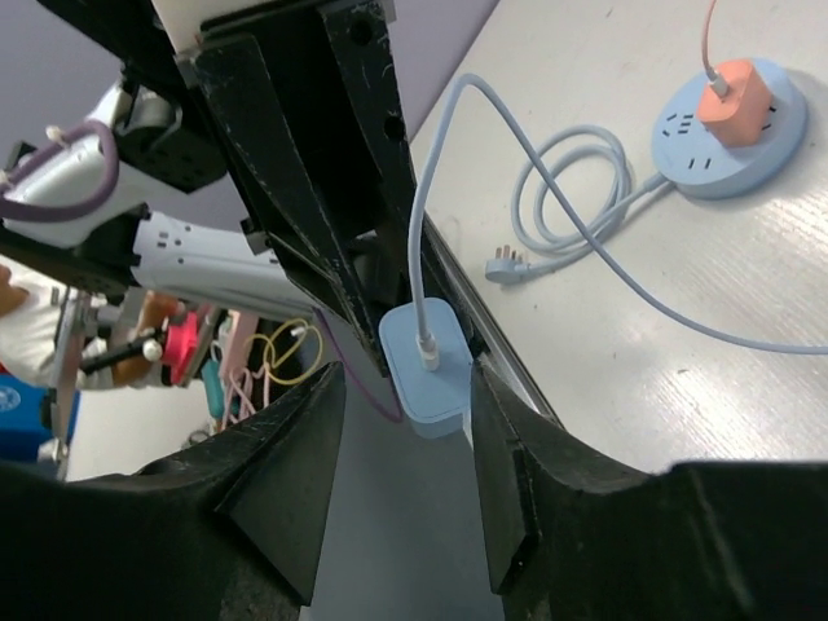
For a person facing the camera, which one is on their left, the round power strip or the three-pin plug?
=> The round power strip
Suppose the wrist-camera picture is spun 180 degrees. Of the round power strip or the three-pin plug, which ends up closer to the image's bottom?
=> The round power strip
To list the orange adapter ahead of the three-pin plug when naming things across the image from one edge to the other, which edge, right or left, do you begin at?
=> Right
